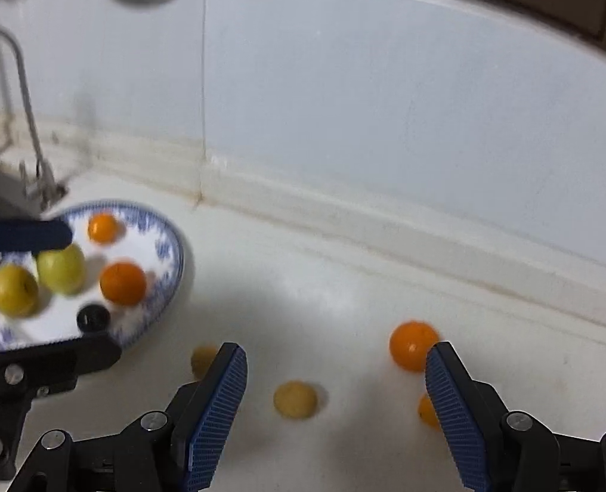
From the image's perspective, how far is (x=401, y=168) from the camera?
31.8cm

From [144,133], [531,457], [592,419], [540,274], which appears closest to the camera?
[531,457]

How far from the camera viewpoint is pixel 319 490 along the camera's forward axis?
0.190 metres

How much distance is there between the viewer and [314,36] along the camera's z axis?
0.274 meters

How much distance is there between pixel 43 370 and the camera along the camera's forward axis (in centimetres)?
10.0

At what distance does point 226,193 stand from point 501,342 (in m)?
0.317

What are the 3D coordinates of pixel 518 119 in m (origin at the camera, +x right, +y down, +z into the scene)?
(0.172, -0.104, 0.247)

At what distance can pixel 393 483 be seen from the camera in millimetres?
194

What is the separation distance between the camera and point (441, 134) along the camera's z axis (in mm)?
284

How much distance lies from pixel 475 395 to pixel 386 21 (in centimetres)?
27.1

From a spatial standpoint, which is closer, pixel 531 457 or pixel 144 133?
pixel 531 457

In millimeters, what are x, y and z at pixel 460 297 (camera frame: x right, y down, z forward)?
(149, 49, 324)

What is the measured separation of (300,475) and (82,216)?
34.3cm

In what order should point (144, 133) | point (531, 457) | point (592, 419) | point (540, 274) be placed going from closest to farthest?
1. point (531, 457)
2. point (592, 419)
3. point (540, 274)
4. point (144, 133)

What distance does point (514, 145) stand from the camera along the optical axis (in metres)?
0.261

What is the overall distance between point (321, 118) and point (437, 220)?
0.470 feet

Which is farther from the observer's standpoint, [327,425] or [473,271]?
[473,271]

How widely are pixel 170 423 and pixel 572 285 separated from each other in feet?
1.206

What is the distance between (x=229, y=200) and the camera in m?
0.398

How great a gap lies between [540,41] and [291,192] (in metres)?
0.267

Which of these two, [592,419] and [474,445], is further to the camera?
[592,419]

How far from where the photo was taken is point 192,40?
1.035 feet

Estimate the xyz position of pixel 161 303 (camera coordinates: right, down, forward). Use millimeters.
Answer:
(-114, 45, 279)
